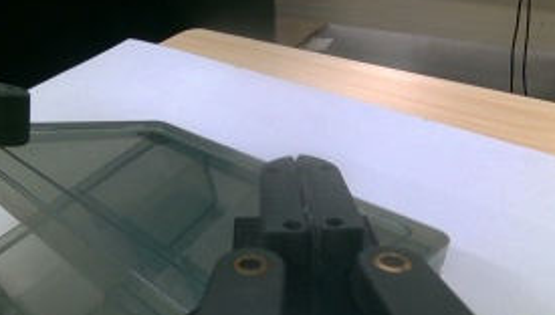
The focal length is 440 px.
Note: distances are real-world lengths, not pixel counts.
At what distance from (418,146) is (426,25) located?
4.105ft

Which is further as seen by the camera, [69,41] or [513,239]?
[69,41]

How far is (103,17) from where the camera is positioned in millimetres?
872

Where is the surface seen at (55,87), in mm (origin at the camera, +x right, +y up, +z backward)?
(-243, 76, -469)

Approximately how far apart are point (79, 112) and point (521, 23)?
1.302 metres

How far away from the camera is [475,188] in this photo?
10.99 inches

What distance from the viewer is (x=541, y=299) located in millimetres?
214

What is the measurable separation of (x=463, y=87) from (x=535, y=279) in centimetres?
23.5

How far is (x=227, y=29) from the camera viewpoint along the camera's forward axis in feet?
3.902

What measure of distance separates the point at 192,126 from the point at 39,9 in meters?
0.574

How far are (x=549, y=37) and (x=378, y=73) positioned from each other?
1.102 m

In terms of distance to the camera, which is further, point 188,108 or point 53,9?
point 53,9

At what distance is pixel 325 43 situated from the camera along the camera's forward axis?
78.80 inches

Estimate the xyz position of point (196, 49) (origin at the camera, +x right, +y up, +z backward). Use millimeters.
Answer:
(-105, 139, -565)

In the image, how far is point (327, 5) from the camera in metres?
1.566

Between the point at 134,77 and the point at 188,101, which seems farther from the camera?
the point at 134,77

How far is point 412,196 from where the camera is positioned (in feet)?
0.916

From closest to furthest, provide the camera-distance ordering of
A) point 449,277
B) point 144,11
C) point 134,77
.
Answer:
point 449,277 < point 134,77 < point 144,11

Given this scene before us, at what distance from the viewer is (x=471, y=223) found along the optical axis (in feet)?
0.845

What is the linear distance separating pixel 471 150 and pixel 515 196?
0.049 m

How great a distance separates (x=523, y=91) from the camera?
1.487 meters

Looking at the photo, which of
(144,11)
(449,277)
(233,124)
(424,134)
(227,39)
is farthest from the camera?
(144,11)

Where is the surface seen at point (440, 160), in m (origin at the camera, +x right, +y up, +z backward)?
(0.111, -0.002, -0.305)
